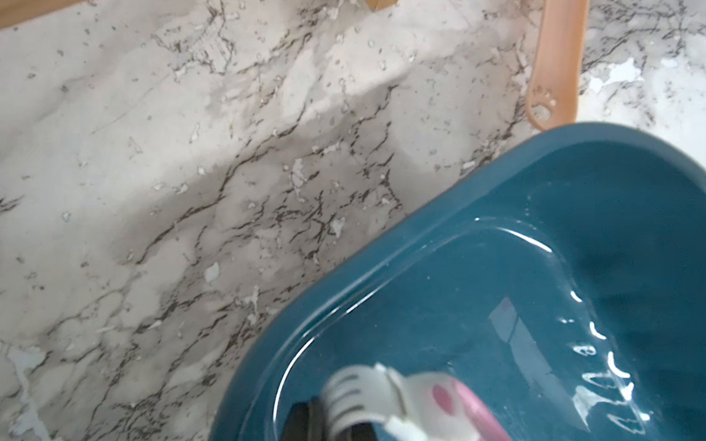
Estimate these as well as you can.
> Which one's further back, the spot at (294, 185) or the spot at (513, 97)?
spot at (513, 97)
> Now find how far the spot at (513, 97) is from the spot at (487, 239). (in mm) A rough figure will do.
68
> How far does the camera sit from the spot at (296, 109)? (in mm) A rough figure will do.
168
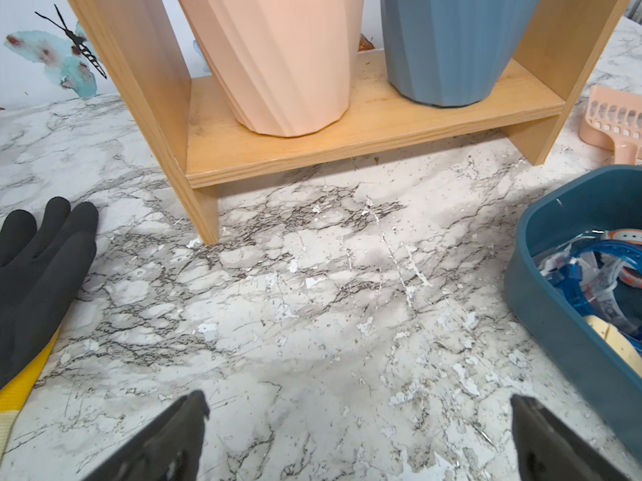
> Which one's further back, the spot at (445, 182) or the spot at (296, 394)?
spot at (445, 182)
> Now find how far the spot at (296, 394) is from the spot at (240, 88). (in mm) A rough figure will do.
207
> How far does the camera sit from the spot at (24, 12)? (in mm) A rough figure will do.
425
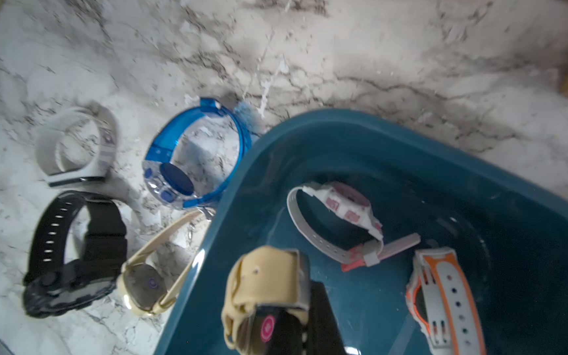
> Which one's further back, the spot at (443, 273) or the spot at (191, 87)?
spot at (191, 87)
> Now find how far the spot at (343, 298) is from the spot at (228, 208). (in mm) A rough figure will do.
104
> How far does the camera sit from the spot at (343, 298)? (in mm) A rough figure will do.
153
